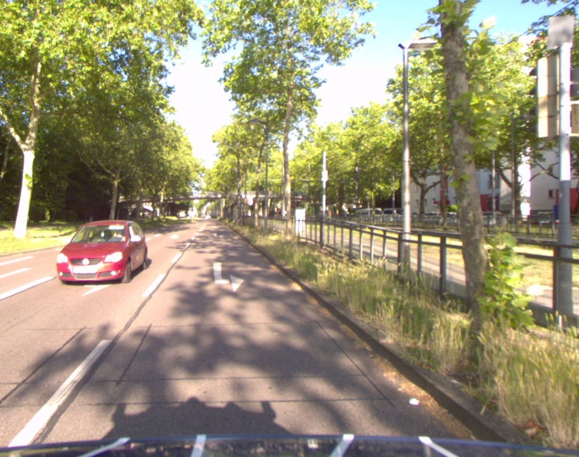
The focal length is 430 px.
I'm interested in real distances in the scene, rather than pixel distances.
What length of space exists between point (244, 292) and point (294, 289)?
41.0 inches

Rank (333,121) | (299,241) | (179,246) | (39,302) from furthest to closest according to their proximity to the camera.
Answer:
1. (333,121)
2. (179,246)
3. (299,241)
4. (39,302)

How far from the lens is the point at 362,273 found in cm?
913

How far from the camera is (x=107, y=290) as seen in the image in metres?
9.22

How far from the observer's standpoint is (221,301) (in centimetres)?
816

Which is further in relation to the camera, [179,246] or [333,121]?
[333,121]

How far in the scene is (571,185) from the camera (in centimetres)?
630

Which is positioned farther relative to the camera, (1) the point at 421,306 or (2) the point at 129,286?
(2) the point at 129,286

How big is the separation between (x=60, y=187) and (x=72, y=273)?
1897 inches

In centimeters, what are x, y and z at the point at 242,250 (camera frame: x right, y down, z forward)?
(-227, 95, 1866)

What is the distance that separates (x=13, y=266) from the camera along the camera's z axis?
43.9 feet

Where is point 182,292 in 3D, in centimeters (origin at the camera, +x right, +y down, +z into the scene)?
(-243, 139, 917)

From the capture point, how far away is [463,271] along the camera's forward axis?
15.4ft

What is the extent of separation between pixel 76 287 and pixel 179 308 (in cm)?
370

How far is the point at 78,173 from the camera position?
49.2 meters

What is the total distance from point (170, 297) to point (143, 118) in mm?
16984

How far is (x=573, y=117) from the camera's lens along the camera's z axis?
20.8 ft

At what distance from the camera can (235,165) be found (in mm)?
53840

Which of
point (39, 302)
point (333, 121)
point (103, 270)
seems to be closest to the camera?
point (39, 302)

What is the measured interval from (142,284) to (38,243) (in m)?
13.0

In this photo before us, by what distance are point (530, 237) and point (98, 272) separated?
19683mm

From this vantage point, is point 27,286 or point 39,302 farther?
point 27,286

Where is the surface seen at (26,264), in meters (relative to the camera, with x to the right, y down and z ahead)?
(-9.49, 1.31, 13.99)
